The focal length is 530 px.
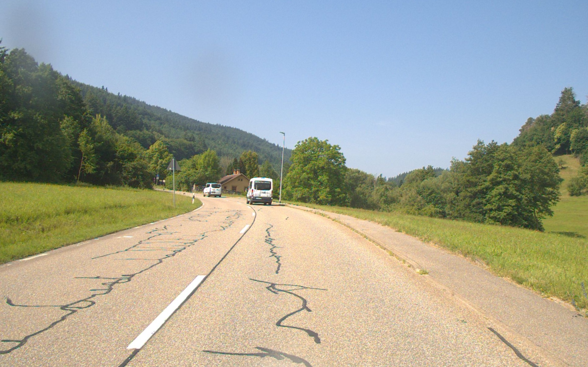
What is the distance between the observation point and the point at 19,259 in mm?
10328

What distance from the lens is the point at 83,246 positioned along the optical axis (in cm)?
1278

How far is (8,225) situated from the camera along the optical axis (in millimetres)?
13547

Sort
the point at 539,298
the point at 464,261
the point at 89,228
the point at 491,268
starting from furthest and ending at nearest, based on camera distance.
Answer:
the point at 89,228 > the point at 464,261 > the point at 491,268 > the point at 539,298

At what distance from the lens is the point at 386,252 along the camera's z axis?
12.3 meters

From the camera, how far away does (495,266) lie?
389 inches

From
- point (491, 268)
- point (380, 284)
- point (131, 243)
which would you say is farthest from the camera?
point (131, 243)

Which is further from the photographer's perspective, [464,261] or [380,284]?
[464,261]

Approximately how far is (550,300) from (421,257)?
12.1 feet

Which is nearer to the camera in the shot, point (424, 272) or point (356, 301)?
point (356, 301)

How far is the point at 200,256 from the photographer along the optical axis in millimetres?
11298

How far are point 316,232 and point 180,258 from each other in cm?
742

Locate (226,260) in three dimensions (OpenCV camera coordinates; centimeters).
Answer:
(-137, 148, 1080)

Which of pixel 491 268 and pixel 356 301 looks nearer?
pixel 356 301

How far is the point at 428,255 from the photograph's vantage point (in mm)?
11388

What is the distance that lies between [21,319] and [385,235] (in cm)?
1154

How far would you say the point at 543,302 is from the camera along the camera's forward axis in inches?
286

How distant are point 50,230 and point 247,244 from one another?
5.71 metres

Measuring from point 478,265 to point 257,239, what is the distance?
22.1 ft

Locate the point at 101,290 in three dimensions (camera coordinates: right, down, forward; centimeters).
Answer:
(-274, 146, 761)

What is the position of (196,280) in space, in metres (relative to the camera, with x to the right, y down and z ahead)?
(-1.54, 1.46, 8.34)

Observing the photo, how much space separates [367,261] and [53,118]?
6357cm

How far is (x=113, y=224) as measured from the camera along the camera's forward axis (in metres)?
18.5
